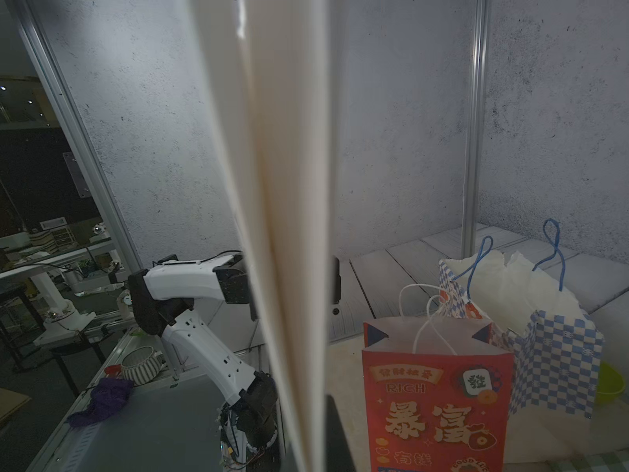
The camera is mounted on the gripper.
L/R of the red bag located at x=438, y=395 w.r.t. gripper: right
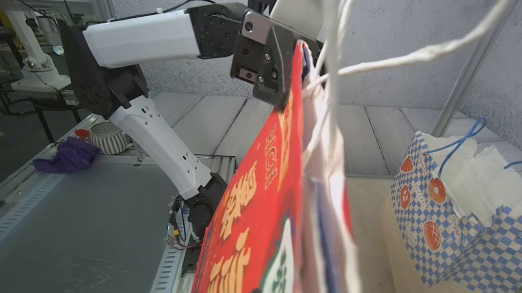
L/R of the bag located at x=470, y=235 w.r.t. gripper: right
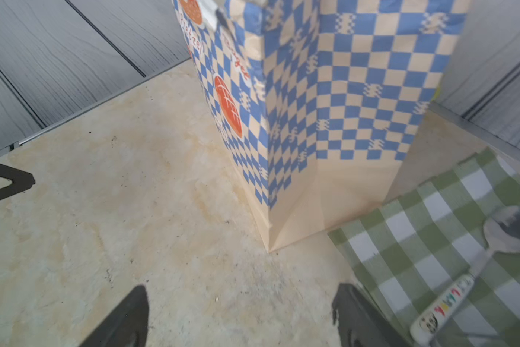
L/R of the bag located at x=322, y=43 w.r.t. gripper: right
